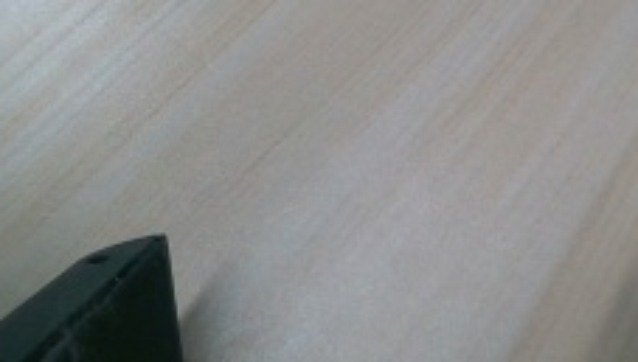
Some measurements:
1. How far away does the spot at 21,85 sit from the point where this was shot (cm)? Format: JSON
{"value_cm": 13.6}
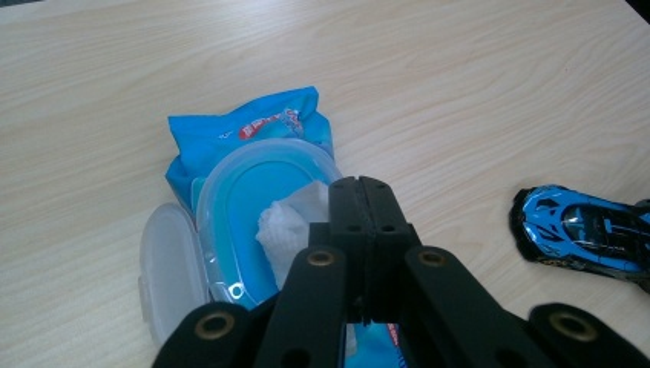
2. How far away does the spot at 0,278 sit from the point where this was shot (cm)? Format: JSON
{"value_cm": 20.7}
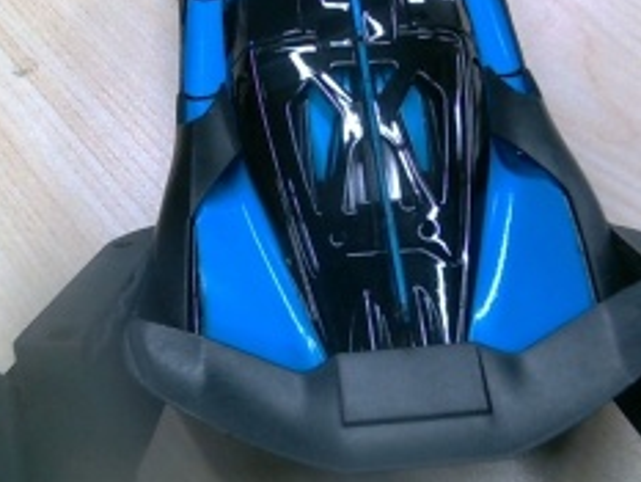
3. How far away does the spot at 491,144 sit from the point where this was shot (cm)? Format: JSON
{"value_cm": 9.1}
